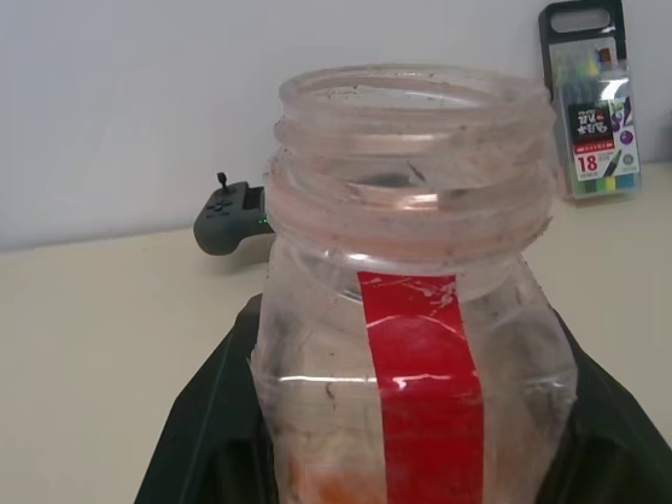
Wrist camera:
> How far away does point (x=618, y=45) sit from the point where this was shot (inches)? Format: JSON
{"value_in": 18.4}
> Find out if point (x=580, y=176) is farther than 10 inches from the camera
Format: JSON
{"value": true}
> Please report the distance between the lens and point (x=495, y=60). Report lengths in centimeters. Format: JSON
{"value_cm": 48.9}
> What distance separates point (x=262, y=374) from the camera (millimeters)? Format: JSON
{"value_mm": 65}
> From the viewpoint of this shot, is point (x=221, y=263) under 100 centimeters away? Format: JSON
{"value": true}
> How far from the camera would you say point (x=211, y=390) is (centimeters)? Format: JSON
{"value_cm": 6.7}
